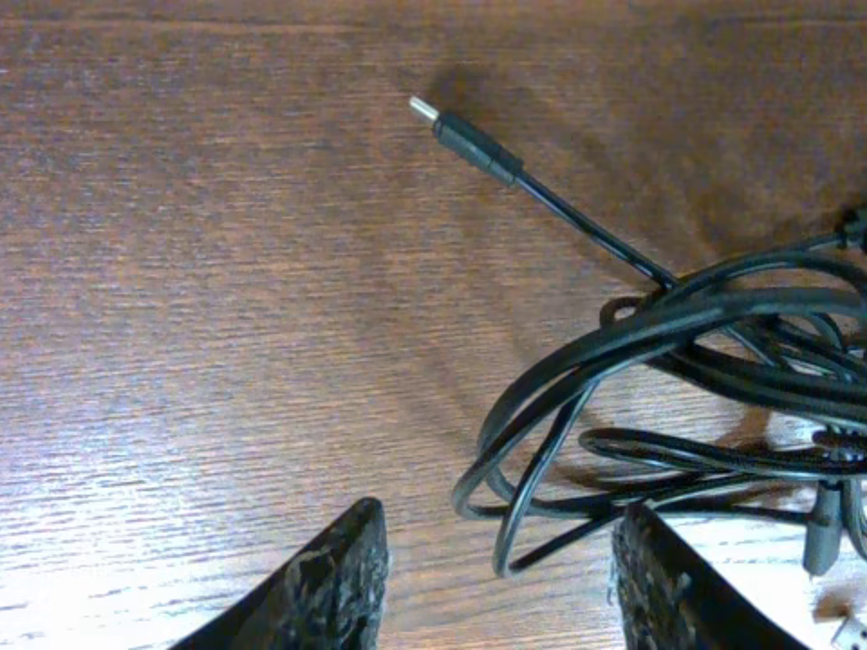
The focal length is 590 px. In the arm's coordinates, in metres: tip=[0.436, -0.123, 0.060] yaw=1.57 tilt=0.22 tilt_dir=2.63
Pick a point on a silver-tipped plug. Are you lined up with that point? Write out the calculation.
Silver-tipped plug: pixel (423, 109)
Where the gripper would land: (484, 384)
Offset right in the picture: about -0.014 m
Offset up in the picture: about 0.070 m
Picture right, in the arm's axes = (cos(yaw), sin(yaw)) = (cos(1.57), sin(1.57)) = (0.001, 1.000)
Picture up, in the arm's axes = (-sin(yaw), cos(yaw)) = (-1.000, 0.001)
Move = offset right * picture right + offset up * picture up = -0.014 * (0.001, 1.000) + 0.070 * (-1.000, 0.001) = (-0.070, -0.014) m
Target = tip + move = (0.436, -0.123) + (-0.070, -0.014) = (0.366, -0.137) m
Distance to move = sqrt((-0.070)^2 + (-0.014)^2) = 0.071 m
Lined up (within 0.02 m)? 0.071 >= 0.02, so no
